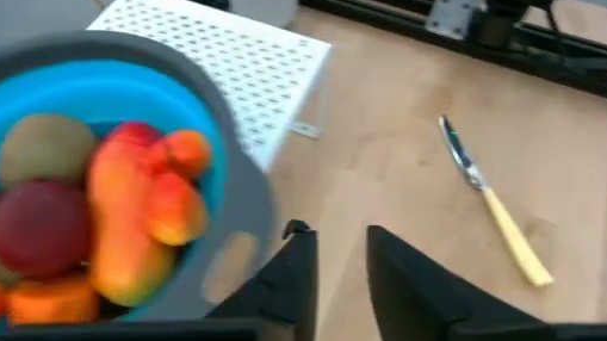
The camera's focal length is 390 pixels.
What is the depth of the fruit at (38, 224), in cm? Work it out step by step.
Real size ~ 4.6 cm
Edges: (38, 180), (38, 277)
Size in the image = 277 - 180 = 97 px
Distance = focal length * real size / size in the image = 390 * 4.6 / 97 = 18.5 cm
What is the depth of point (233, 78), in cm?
32.6
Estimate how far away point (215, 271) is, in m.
0.164
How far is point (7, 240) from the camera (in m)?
0.172
